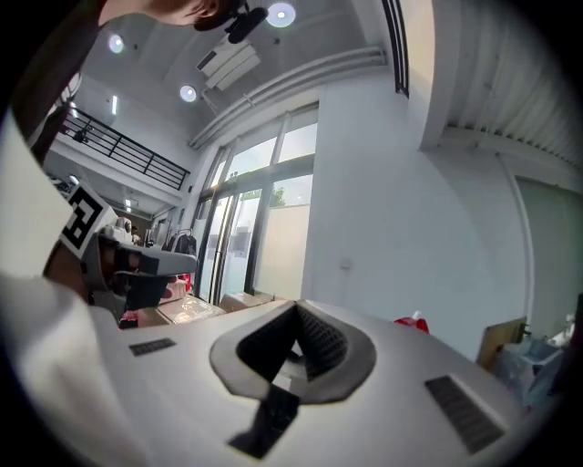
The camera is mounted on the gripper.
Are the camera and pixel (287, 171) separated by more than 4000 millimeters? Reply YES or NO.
NO
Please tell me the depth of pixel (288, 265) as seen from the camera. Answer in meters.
Looks like 1.701 meters.
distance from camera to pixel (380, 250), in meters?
Roughly 1.009 meters from the viewpoint.
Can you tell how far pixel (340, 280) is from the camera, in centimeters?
Around 108.4 centimeters.
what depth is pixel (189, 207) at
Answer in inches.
Roughly 126.8 inches from the viewpoint.
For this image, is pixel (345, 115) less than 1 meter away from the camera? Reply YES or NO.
NO
